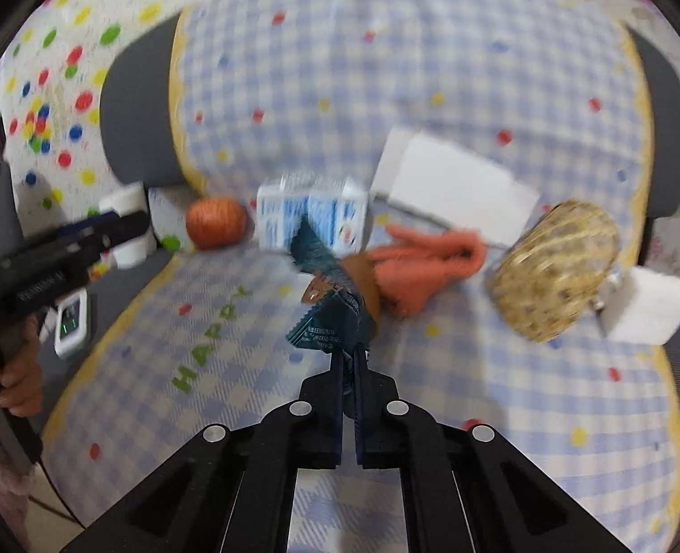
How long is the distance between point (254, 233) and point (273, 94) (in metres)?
0.185

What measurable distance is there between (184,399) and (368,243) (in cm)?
24.1

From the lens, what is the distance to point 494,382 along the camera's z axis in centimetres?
15.0

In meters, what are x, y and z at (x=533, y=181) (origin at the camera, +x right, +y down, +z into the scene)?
(0.200, -0.100, 0.225)

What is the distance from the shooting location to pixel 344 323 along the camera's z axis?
122 mm

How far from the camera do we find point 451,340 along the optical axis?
0.176 metres

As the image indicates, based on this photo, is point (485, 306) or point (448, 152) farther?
point (448, 152)

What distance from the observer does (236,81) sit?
22.7 cm

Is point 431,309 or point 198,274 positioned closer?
point 431,309

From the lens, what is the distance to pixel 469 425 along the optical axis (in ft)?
0.425

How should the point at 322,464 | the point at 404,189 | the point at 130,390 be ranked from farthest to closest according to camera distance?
the point at 404,189
the point at 130,390
the point at 322,464

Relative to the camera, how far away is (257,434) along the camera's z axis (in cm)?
6.4

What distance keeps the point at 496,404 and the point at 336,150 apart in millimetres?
257

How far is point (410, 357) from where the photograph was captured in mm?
168

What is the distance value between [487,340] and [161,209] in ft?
1.821

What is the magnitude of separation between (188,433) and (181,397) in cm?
3.2

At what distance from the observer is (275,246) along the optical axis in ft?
0.929

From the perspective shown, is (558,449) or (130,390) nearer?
(558,449)

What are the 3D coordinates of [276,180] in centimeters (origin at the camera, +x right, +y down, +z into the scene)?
(-7.2, -10.9, 29.7)

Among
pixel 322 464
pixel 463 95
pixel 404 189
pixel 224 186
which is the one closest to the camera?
pixel 322 464

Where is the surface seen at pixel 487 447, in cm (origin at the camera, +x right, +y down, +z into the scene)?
(3.9, 4.5, 5.6)

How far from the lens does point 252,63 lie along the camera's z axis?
0.701 ft
